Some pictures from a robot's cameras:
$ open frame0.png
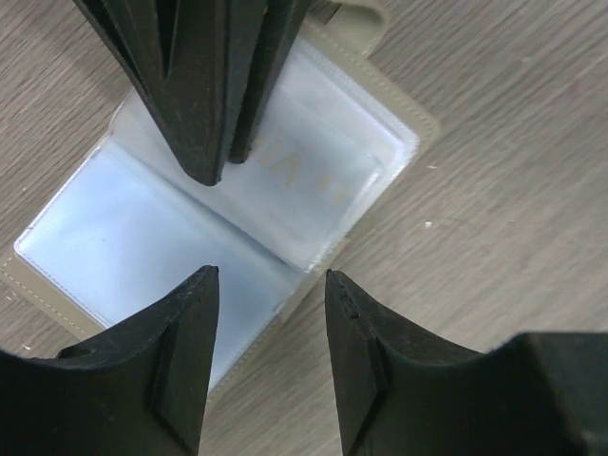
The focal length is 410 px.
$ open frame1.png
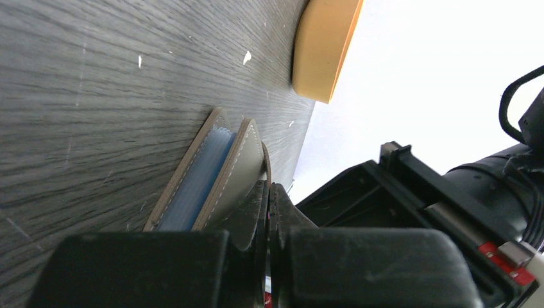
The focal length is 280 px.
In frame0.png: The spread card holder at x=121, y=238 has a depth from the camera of 15.5 centimeters.
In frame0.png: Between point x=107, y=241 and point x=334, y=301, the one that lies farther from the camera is point x=107, y=241.
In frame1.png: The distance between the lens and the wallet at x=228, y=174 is 10.8 centimeters.
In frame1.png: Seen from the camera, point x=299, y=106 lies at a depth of 39.8 centimeters.
